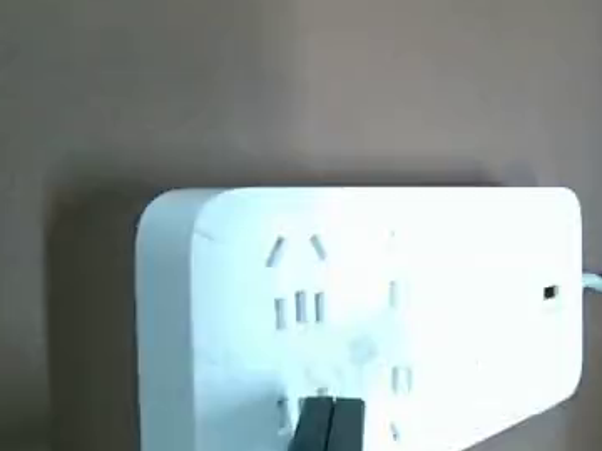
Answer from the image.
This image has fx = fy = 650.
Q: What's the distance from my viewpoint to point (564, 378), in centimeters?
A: around 24.9 centimeters
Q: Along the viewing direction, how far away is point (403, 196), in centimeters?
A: around 18.7 centimeters
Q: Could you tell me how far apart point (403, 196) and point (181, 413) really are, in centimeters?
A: around 8.5 centimeters
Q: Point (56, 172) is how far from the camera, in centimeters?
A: around 15.1 centimeters
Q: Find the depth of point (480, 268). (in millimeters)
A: around 211 millimeters
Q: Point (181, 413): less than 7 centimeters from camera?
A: no
